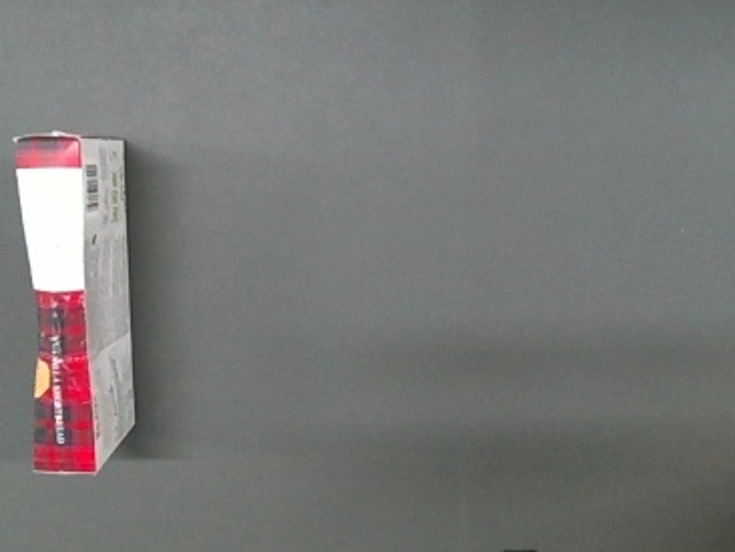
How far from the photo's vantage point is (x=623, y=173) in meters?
0.55

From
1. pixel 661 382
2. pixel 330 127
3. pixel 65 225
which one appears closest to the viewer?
pixel 65 225

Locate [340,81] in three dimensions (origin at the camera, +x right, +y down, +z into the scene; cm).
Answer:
(-1.9, -13.0, 52.8)

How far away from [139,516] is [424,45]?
1.295 ft

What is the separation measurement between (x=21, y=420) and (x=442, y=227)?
0.34m

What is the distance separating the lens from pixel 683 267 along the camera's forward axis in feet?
1.84

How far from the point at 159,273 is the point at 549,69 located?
29.9 cm

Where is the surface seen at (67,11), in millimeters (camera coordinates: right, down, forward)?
(-198, -174, 509)

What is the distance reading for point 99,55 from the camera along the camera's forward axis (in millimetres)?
514

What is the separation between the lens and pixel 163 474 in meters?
0.56

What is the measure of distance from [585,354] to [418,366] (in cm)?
12.0

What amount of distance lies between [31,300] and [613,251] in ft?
1.35

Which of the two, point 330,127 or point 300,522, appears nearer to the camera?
point 330,127

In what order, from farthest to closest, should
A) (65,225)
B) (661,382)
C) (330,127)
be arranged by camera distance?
(661,382), (330,127), (65,225)

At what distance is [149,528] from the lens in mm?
568

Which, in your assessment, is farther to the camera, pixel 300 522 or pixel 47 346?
pixel 300 522

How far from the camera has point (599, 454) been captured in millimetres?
578

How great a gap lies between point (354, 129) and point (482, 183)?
0.314ft

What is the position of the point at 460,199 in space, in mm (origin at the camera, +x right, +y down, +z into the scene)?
(64, -52, 544)

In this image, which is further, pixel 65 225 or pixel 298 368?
pixel 298 368

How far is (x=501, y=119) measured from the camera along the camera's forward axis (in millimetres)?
537

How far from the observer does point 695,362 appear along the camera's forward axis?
571 mm

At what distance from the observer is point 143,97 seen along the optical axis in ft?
1.71
